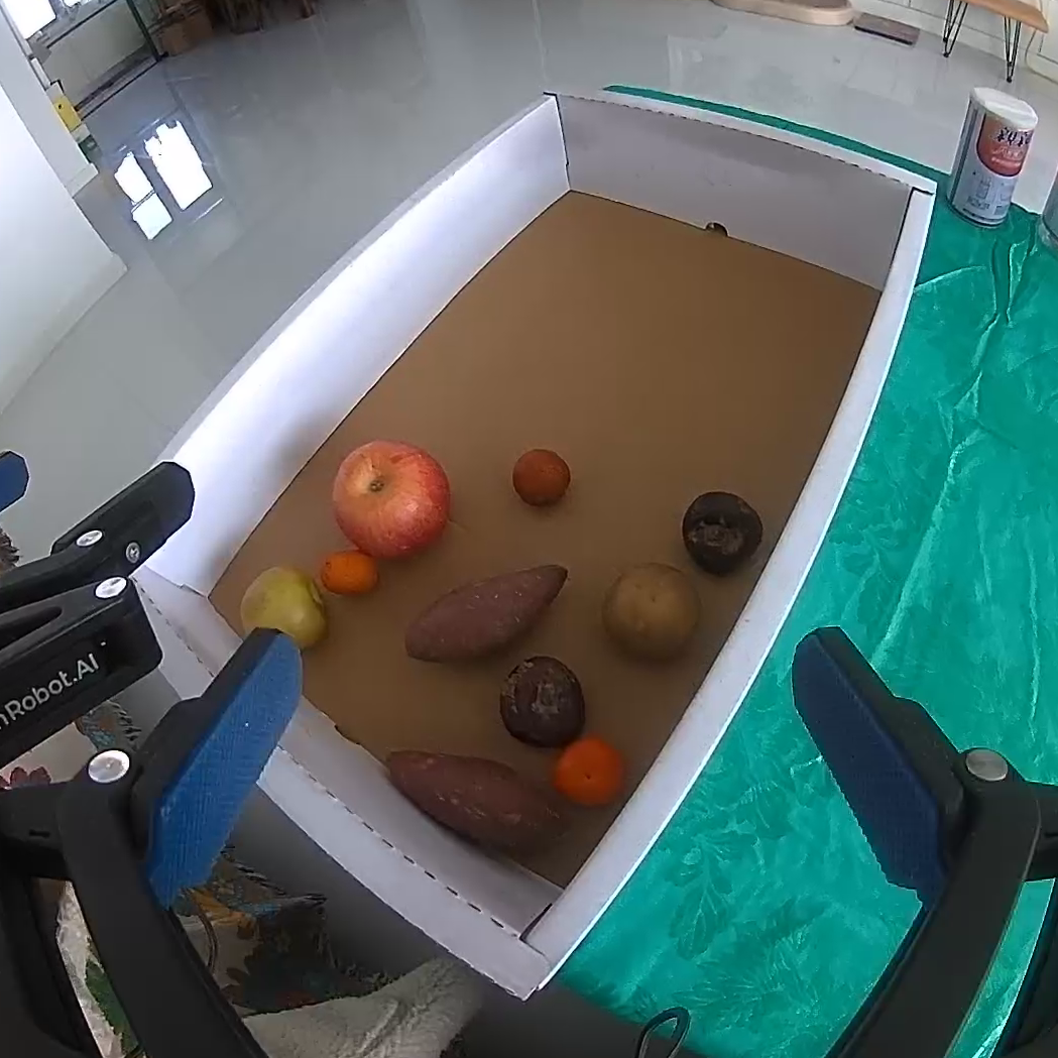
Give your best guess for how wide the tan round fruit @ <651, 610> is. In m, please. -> approximately 0.043m
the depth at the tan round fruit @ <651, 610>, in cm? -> approximately 26.1cm
